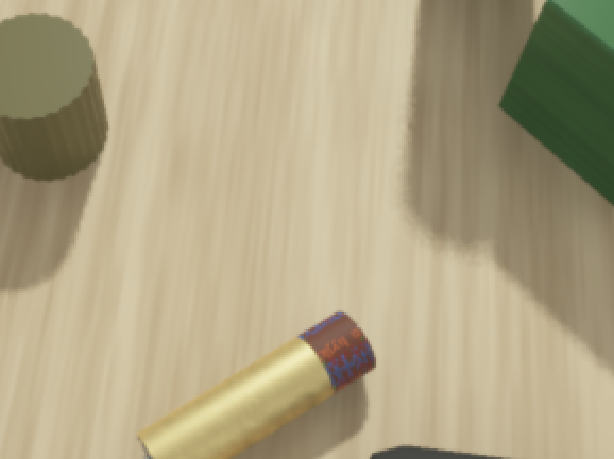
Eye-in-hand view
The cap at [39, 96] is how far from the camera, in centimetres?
20.0
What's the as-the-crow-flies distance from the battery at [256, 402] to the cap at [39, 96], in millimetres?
80
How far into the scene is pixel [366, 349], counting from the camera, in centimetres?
19.4
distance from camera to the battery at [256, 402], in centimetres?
18.6
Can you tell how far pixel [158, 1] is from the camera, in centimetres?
24.7
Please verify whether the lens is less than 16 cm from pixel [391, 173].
no
